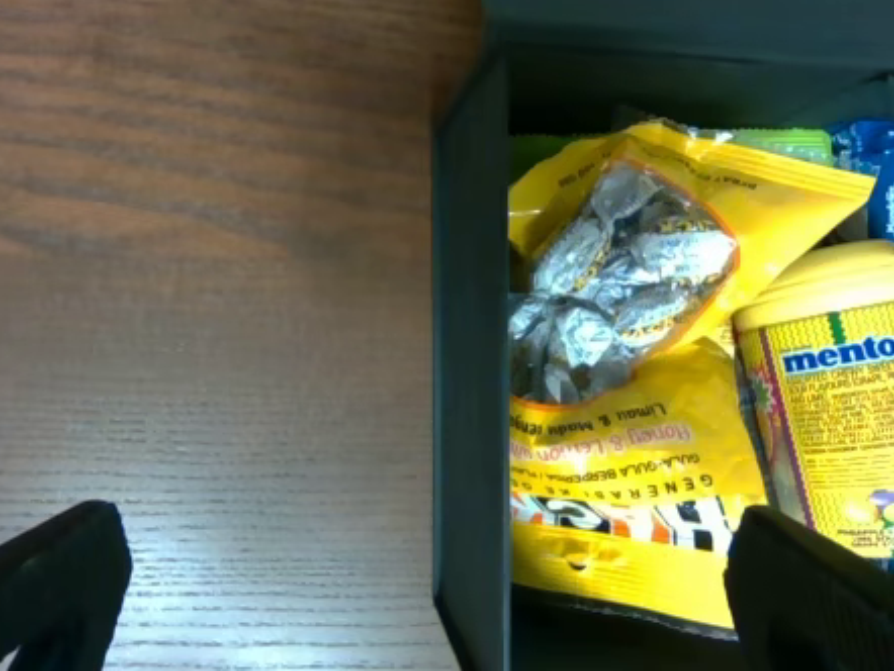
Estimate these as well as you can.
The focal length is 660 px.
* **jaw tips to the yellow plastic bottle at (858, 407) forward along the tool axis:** 8.8 cm
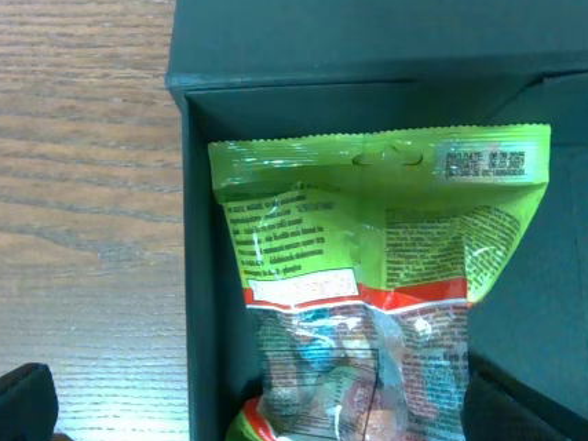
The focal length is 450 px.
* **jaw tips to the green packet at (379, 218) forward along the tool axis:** 9.1 cm
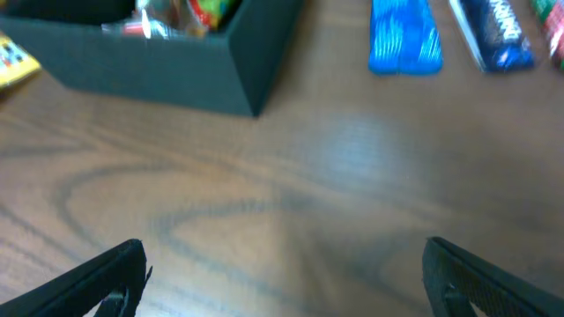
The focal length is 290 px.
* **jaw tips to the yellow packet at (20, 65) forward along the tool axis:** 23.8 cm
